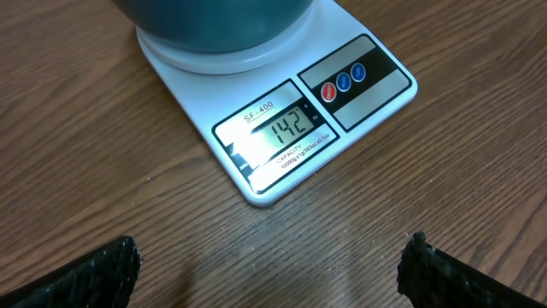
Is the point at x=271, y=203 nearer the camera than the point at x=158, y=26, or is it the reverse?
The point at x=158, y=26 is in front.
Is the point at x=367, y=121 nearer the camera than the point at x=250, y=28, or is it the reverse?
The point at x=250, y=28 is in front.
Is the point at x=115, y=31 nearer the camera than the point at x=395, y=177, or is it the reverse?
The point at x=395, y=177 is in front.
